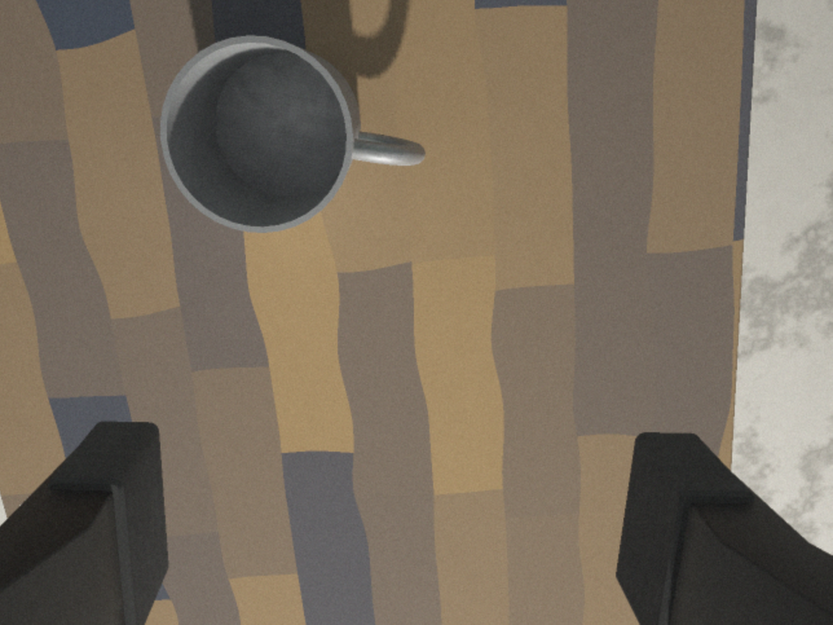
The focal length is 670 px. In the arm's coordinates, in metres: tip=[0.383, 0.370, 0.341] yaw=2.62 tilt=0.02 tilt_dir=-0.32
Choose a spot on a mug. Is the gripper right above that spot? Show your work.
Mug: at (267, 133)
Spot straight below the gripper: (388, 191)
Offset right in the image ≈ -0.074 m
Offset up in the image ≈ 0.034 m
Image right, in the arm's axes = (cos(yaw), sin(yaw)) = (cos(2.62), sin(2.62)) = (-0.867, 0.498)
Image up, in the arm's axes = (-sin(yaw), cos(yaw)) = (-0.498, -0.867)
Move = offset right × image right + offset up × image up = -0.074 × (-0.867, 0.498) + 0.034 × (-0.498, -0.867) = (0.047, -0.066) m
Target = tip + move = (0.383, 0.370) + (0.047, -0.066) = (0.430, 0.304) m
Length of the move = √(0.047² + (-0.066)²) = 0.081 m
Lined up (within 0.02 m)? 0.081 ≥ 0.02, so no
